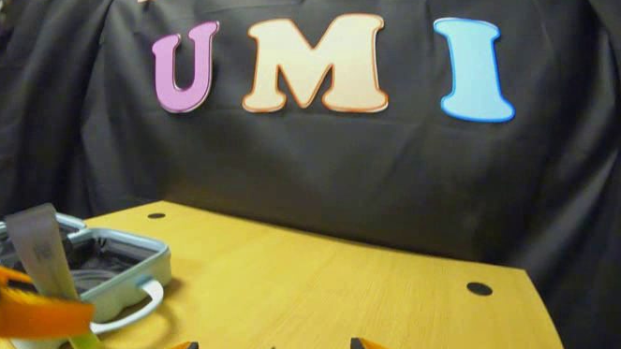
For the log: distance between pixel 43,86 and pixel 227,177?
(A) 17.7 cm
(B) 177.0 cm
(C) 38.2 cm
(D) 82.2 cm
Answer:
D
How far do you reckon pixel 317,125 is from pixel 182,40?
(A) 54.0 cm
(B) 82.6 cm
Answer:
A
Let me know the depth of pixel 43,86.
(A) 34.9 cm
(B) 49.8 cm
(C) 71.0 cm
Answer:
C
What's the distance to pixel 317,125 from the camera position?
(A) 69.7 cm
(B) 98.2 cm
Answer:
A
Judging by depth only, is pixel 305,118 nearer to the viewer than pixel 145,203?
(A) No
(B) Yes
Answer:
B
